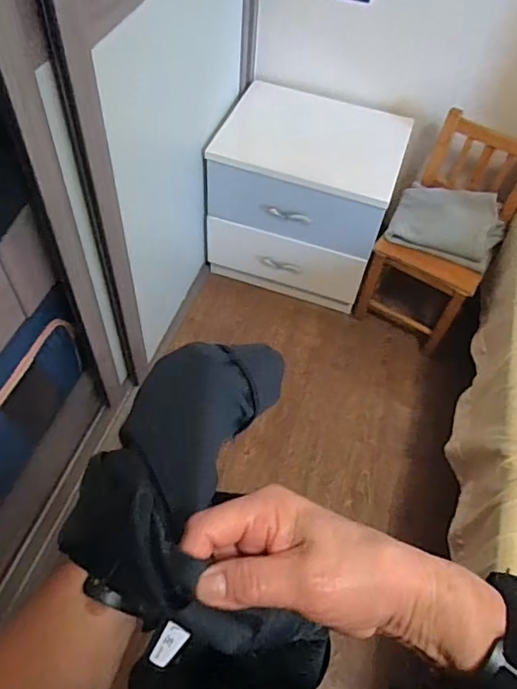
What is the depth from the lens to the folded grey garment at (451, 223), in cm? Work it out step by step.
Opposite edges: (399, 201), (502, 237)
Physical size across the line of sight ≈ 30.3 cm
Size in the image = √((502 - 399)² + (237 - 201)²) = 109 px
Focal length ≈ 530 px
Depth = focal length · physical size / size in the image = 530 · 30.3 / 109 = 147.3 cm
